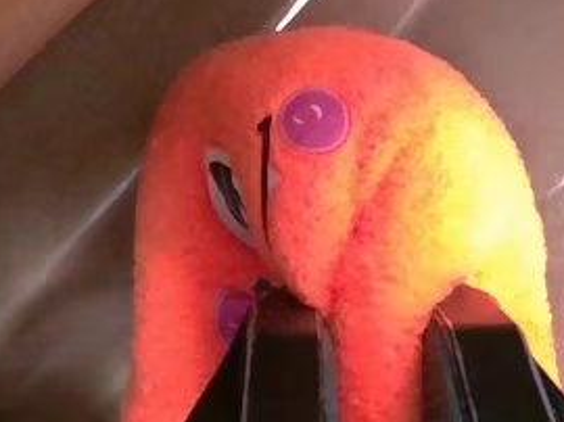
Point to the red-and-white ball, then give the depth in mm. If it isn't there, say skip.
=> skip
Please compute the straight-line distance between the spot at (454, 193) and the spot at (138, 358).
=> 53 mm
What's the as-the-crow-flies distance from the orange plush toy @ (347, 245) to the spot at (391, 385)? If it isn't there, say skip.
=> 16 mm
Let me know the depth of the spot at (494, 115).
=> 101 mm
